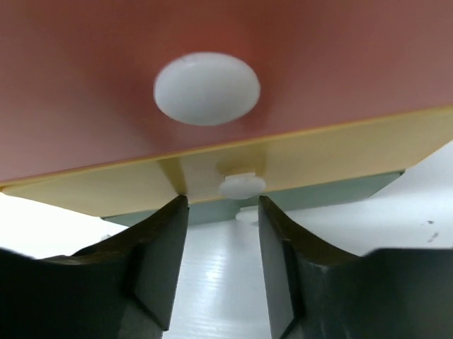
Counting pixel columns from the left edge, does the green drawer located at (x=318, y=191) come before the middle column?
No.

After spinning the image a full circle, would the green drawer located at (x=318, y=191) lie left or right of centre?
Right.

